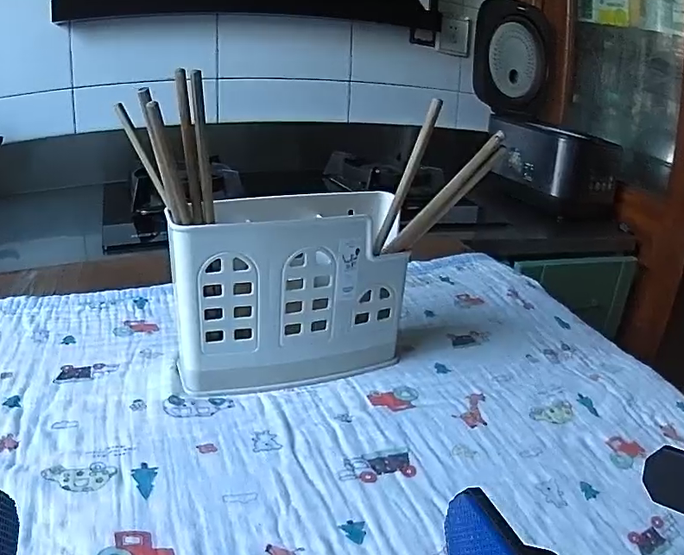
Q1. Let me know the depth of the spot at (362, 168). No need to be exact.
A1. Roughly 1.08m.

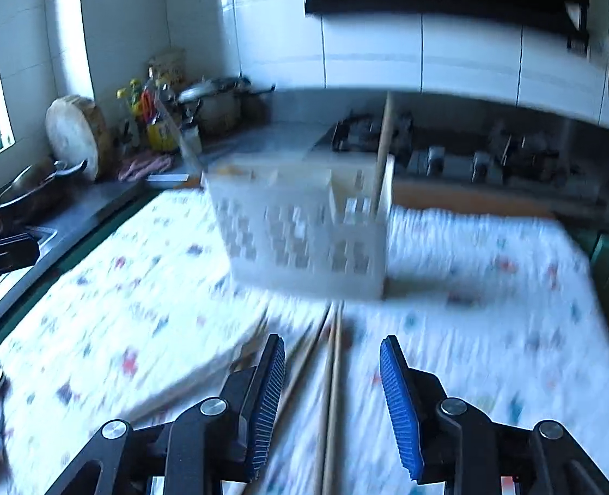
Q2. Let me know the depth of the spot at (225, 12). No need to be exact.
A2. Roughly 1.02m.

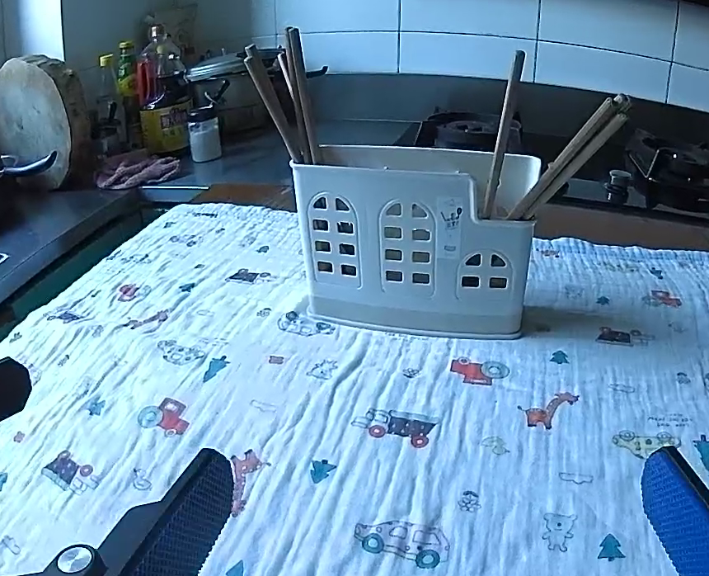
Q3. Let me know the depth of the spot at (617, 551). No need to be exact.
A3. Roughly 0.23m.

